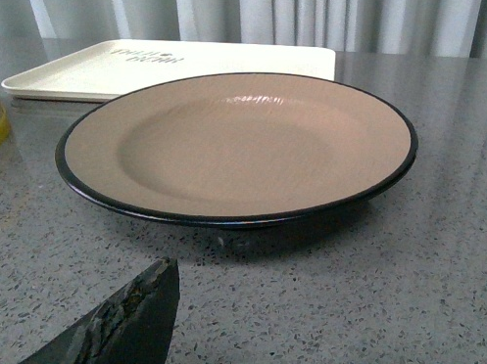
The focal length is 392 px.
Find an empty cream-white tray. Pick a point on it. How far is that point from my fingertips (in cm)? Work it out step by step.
Where the fingertips would meet: pixel (327, 269), depth ≈ 10.0 cm
Empty cream-white tray: pixel (73, 75), depth ≈ 52.2 cm
Ahead = object depth - fingertip depth = 52.2 - 10.0 = 42.2 cm
Right of the fingertips ≈ -31.0 cm
Down from the fingertips ≈ -16.7 cm
Straight-line distance = sqrt(ahead^2 + right^2 + down^2) = sqrt(42.2^2 + (-31.0)^2 + (-16.7)^2) = 55.0 cm
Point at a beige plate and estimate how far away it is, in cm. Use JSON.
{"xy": [239, 143], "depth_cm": 30.3}
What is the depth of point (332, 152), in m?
0.286
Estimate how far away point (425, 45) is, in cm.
69.4
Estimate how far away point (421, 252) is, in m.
0.222
